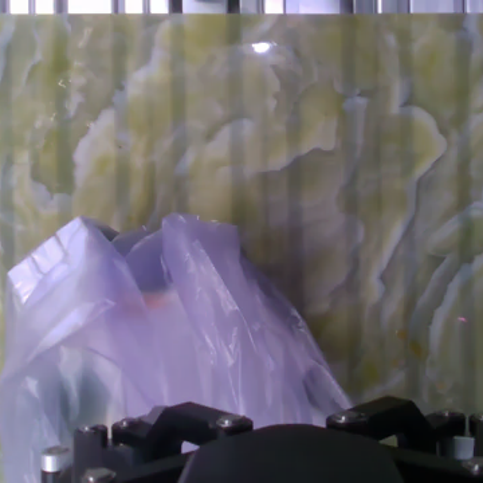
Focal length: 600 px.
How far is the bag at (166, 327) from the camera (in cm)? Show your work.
Physical size ≈ 16.5 cm
Edges: (5, 360), (289, 303)
Size in the image = √((289 - 5)² + (360 - 303)²) = 290 px
Distance = focal length · physical size / size in the image = 600 · 16.5 / 290 = 34.1 cm
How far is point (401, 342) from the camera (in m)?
0.43
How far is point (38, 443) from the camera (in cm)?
27.0
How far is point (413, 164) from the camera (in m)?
0.43
